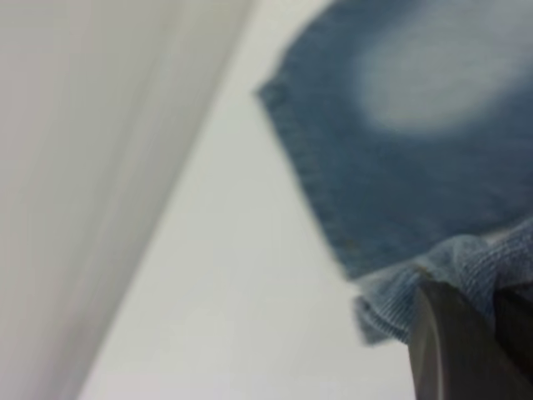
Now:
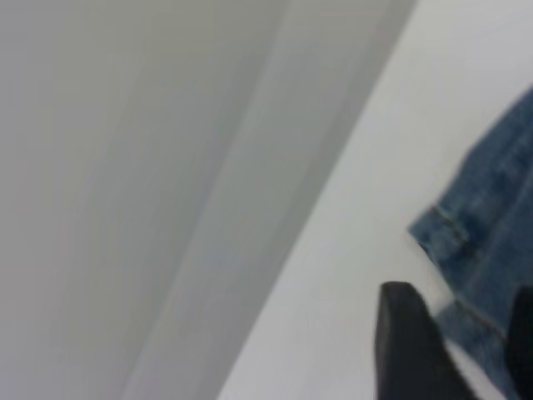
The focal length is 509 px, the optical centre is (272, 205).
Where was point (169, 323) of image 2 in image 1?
[120, 187]
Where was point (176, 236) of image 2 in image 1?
[124, 125]
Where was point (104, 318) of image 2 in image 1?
[77, 179]
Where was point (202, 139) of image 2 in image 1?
[140, 59]
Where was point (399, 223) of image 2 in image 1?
[259, 103]
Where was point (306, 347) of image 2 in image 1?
[209, 182]
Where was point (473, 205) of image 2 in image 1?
[293, 87]
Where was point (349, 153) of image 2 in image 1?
[233, 67]
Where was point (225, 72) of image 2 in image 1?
[153, 16]
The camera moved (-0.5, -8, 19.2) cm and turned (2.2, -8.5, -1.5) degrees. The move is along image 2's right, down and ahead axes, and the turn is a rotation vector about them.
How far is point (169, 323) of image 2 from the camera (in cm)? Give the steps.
In image 1: (120, 187)
Lens distortion: small
With the camera's turn undone = (120, 187) rotated by (-2.2, 8.5, 1.5) degrees = (200, 204)
Shift in y = 204 - 323 = -119 px
Pixels from centre = 204 - 205 = -1 px
Depth = (focal length * move down - pixels from centre * move ahead) / shift = (509 * (-8) - (-1) * 19.2) / (-119) = (-4072 - (-19.2)) / (-119) = -4052.8 / (-119) = 34.1 cm
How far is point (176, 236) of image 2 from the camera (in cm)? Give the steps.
In image 1: (124, 125)
Lens distortion: small
With the camera's turn undone = (124, 125) rotated by (-2.2, 8.5, 1.5) degrees = (205, 144)
Shift in y = 144 - 236 = -92 px
Pixels from centre = 144 - 205 = -61 px
Depth = (focal length * move down - pixels from centre * move ahead) / shift = (509 * (-8) - (-61) * 19.2) / (-92) = (-4072 - (-1171.2)) / (-92) = -2900.8 / (-92) = 31.5 cm
